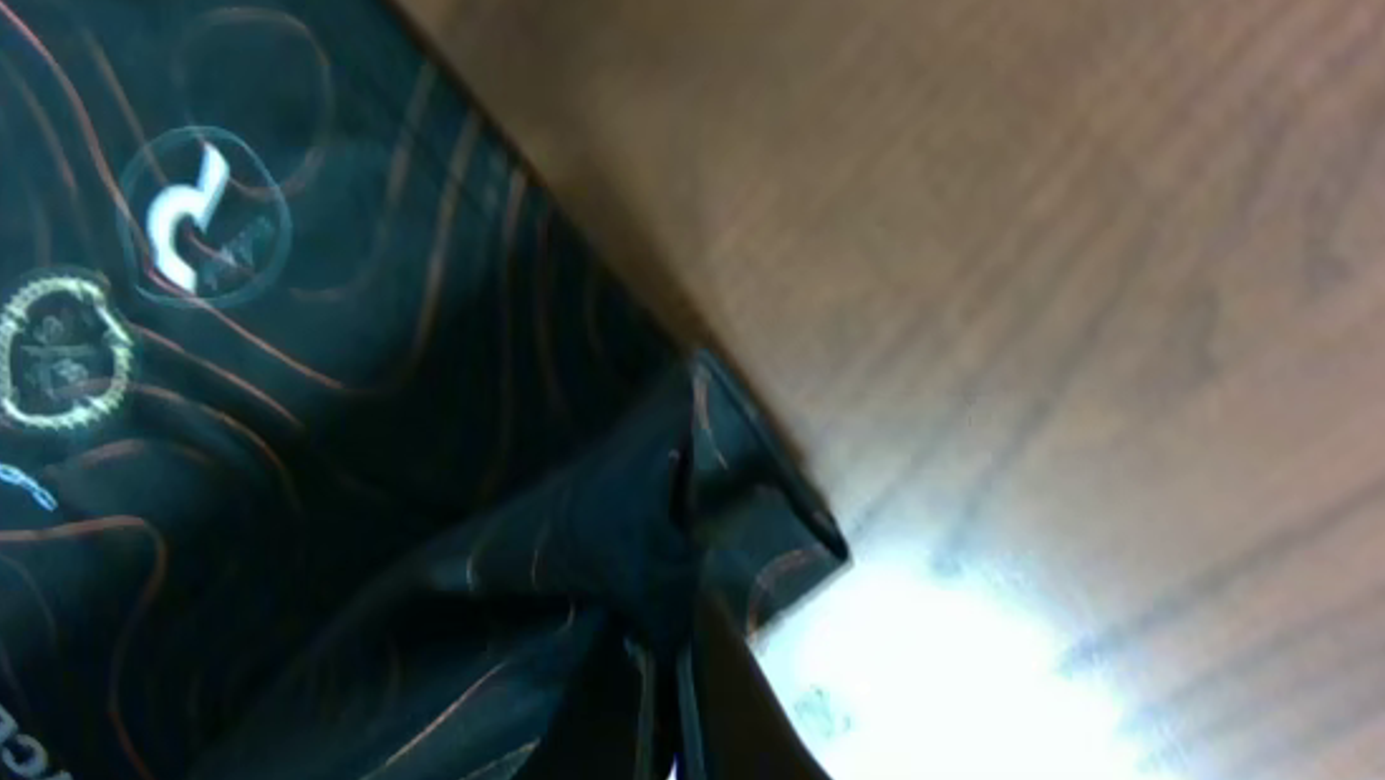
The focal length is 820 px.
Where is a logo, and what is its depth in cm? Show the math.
Pixel: (205, 246)
Edge pixels: (206, 127), (206, 301)
Span in the image = 301 - 127 = 174 px
Physical span ≈ 4.2 cm
Depth = focal length · physical span / span in the image = 820 · 4.2 / 174 = 19.8 cm
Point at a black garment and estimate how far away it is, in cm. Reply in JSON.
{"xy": [311, 475], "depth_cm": 20.8}
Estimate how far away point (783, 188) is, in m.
0.193
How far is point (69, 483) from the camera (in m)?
0.211
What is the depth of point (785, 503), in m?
0.203
